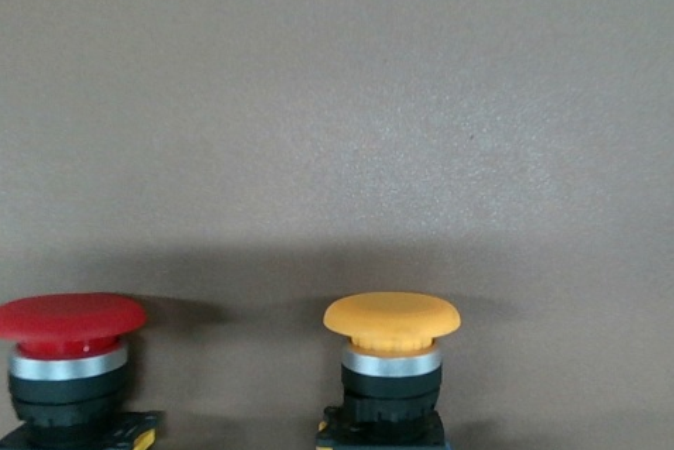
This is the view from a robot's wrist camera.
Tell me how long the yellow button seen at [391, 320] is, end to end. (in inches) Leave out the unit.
1.6
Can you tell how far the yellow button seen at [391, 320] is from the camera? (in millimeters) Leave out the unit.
155
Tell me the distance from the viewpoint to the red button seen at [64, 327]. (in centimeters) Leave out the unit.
14.5
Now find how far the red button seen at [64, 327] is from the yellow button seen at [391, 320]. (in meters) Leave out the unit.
0.088
